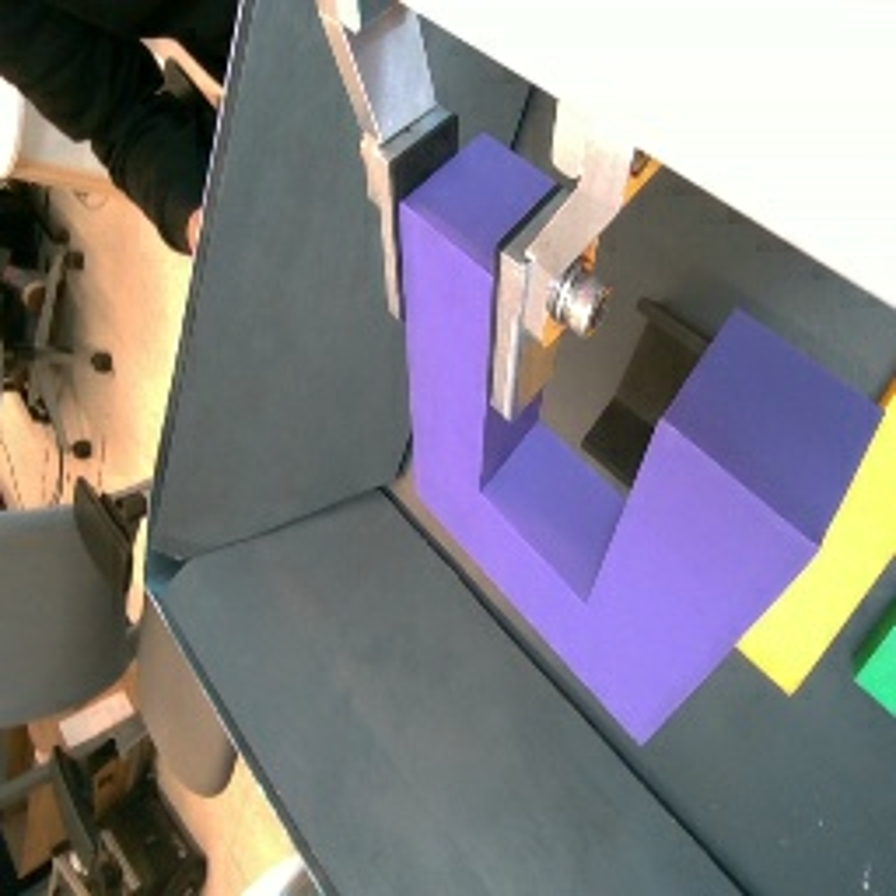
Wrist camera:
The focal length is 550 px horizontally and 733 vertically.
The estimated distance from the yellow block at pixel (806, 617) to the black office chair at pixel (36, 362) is 104 inches.
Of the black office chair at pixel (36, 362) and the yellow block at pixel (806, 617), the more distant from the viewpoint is the black office chair.
